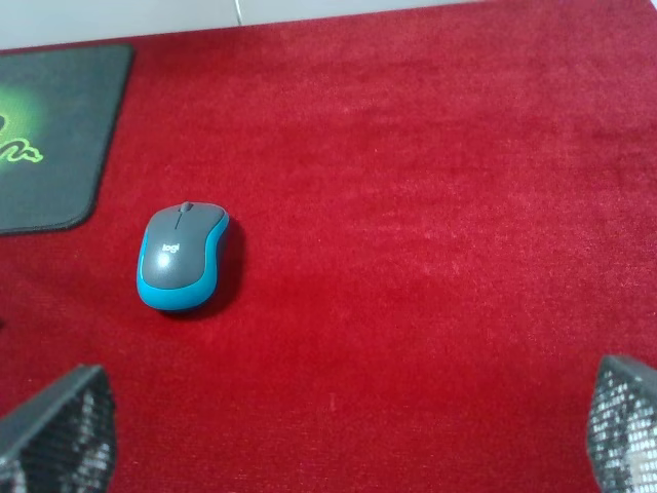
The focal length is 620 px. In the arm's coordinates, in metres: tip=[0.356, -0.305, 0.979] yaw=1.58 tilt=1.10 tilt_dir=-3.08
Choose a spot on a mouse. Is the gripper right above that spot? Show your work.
Mouse: at (183, 241)
Going straight down, the gripper lands: below the picture
Offset right in the picture ≈ -0.123 m
Offset up in the picture ≈ 0.225 m
Picture right, in the arm's axes = (cos(yaw), sin(yaw)) = (cos(1.58), sin(1.58)) = (-0.009, 1.000)
Picture up, in the arm's axes = (-sin(yaw), cos(yaw)) = (-1.000, -0.009)
Move = offset right × picture right + offset up × picture up = -0.123 × (-0.009, 1.000) + 0.225 × (-1.000, -0.009) = (-0.224, -0.125) m
Goal = tip + move = (0.356, -0.305) + (-0.224, -0.125) = (0.132, -0.430) m
Distance to move = √((-0.224)² + (-0.125)²) = 0.257 m
Lined up (within 0.02 m)? 0.257 ≥ 0.02, so no
